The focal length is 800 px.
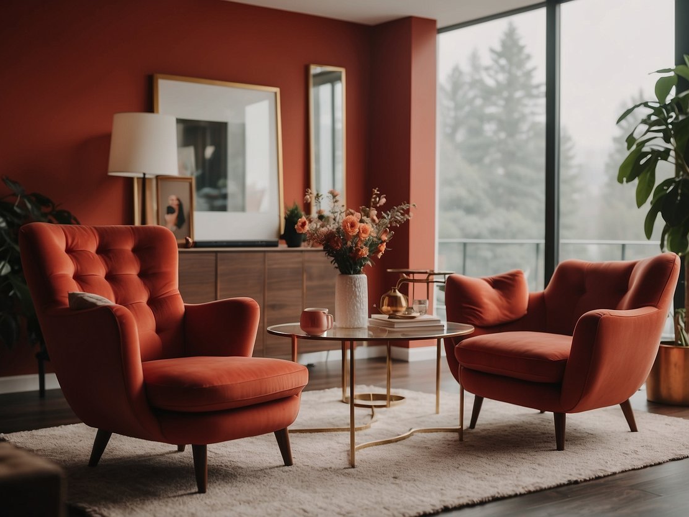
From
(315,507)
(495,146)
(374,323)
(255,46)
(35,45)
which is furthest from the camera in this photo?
(495,146)

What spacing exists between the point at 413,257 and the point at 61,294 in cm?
345

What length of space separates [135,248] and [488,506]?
1835mm

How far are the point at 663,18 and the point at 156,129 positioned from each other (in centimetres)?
342

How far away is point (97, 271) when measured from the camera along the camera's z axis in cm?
328

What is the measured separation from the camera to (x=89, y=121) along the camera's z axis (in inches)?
202

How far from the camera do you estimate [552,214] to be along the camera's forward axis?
18.4 ft

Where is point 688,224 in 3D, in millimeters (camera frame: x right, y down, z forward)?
(1859, -183, 4299)

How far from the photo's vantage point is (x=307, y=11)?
6004 millimetres

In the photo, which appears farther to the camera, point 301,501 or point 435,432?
point 435,432

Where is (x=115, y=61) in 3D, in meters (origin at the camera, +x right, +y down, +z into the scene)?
(-1.49, -1.28, 5.23)

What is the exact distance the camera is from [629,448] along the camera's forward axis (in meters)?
3.36

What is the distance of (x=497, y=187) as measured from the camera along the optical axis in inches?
561

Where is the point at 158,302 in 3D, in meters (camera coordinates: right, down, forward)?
(-0.79, 0.19, 3.41)

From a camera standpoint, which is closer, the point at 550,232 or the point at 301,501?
the point at 301,501

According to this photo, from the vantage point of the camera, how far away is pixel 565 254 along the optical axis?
736cm

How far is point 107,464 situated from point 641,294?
2.41 metres

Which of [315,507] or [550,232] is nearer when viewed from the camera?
[315,507]

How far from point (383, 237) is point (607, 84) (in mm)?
6262

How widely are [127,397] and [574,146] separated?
41.2ft

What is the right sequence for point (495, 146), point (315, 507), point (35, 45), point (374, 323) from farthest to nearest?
1. point (495, 146)
2. point (35, 45)
3. point (374, 323)
4. point (315, 507)

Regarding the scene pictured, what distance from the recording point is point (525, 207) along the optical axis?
46.9 ft

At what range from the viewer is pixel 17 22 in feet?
15.9
